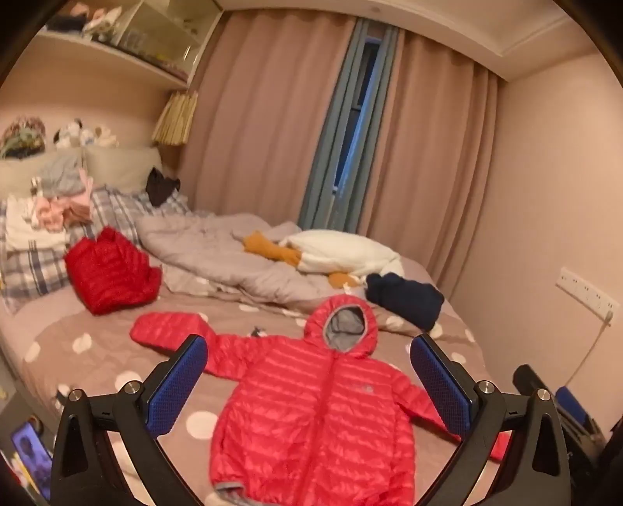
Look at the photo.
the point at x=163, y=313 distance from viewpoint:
58 centimetres
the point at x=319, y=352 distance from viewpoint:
65 centimetres
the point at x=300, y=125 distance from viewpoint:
138 centimetres
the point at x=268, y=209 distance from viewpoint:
158 centimetres
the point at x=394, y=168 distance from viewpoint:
139 centimetres
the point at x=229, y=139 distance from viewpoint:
142 centimetres
